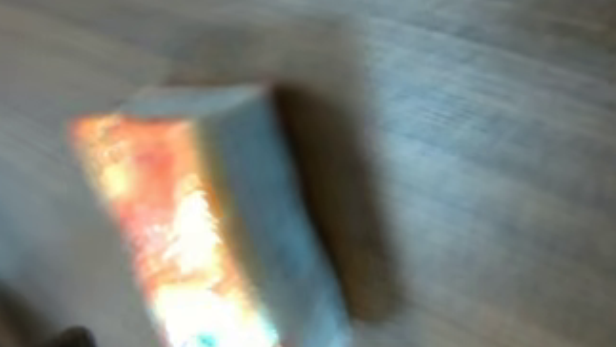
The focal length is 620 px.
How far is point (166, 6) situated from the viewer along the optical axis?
0.15m

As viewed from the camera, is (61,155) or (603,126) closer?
(603,126)

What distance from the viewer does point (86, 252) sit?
0.869 feet

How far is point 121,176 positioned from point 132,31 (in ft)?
0.15

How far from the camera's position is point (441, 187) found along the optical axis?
0.12 m

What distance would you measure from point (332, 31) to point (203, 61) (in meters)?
0.04

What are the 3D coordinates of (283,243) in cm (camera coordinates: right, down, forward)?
(-0.5, 1.6, 14.7)

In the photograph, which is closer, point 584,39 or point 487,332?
point 584,39

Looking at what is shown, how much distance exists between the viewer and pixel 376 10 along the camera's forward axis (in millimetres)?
114

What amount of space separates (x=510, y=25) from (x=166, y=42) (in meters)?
0.10

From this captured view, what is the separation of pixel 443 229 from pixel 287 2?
58mm

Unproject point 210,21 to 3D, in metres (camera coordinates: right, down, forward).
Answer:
(-0.023, -0.036, 0.147)

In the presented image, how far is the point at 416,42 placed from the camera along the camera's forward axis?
0.11 m

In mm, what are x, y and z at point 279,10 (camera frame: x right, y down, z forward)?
(-6, -35, 131)

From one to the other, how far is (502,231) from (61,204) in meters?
0.19

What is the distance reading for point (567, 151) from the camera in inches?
4.02

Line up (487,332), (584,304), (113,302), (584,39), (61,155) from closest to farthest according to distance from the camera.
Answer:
1. (584,39)
2. (584,304)
3. (487,332)
4. (61,155)
5. (113,302)

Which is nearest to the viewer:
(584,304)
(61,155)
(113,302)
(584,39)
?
(584,39)

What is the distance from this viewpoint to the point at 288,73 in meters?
0.14

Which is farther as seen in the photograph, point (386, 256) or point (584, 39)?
point (386, 256)

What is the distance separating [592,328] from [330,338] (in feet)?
0.22

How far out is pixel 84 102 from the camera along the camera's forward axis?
20.5cm

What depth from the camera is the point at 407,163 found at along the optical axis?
127mm
